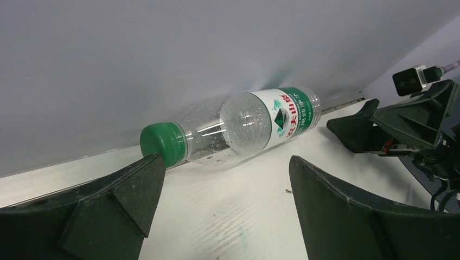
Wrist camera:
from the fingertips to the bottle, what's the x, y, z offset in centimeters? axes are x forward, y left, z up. (4.6, -0.7, 2.3)
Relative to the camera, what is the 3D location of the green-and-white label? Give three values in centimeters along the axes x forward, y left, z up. (24.0, -5.5, 3.2)
